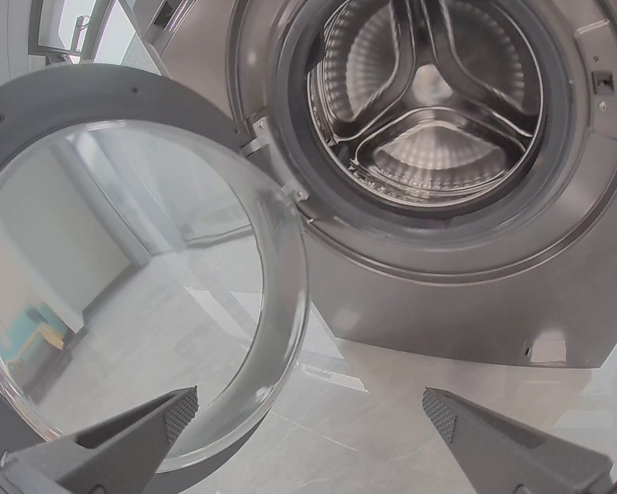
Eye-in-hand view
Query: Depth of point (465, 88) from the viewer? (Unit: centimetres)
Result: Maybe 36.7 centimetres.
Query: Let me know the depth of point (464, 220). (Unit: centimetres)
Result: Approximately 26.9 centimetres.
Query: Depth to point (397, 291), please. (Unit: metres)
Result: I'd estimate 0.386 metres.
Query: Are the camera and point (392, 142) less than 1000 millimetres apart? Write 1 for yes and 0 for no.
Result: 1
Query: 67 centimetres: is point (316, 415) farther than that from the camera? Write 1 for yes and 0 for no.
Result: 0
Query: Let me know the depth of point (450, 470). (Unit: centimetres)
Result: Point (450, 470) sits about 26.9 centimetres away.
